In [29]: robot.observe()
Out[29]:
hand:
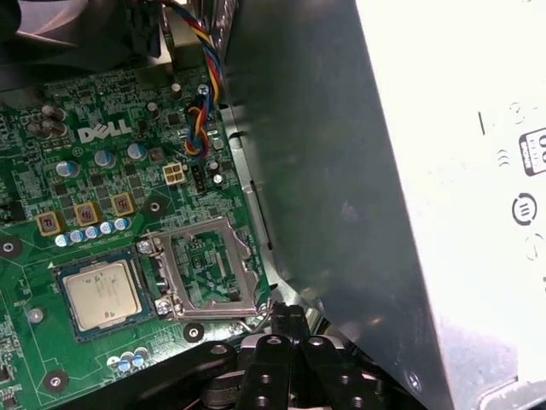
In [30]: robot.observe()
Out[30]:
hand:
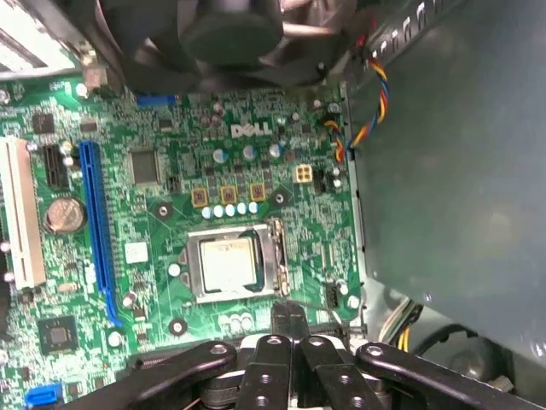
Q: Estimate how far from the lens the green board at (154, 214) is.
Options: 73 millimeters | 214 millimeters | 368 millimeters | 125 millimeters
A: 214 millimeters
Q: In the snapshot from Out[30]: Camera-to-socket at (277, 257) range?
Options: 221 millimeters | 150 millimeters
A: 221 millimeters
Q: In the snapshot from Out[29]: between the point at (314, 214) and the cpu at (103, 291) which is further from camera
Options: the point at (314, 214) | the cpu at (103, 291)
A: the cpu at (103, 291)
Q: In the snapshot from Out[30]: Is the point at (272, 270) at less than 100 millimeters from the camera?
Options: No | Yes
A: No
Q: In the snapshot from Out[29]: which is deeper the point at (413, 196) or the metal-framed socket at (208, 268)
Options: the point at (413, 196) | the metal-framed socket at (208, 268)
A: the metal-framed socket at (208, 268)
